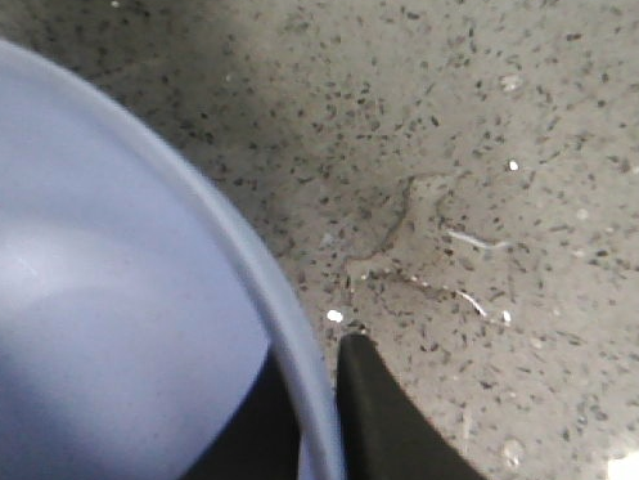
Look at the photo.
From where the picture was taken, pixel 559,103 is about 162 millimetres away.
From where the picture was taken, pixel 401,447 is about 79 millimetres away.
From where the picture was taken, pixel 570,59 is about 161 millimetres away.
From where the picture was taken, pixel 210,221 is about 149 millimetres away.
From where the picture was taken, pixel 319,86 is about 169 millimetres away.
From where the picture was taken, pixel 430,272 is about 166 millimetres away.
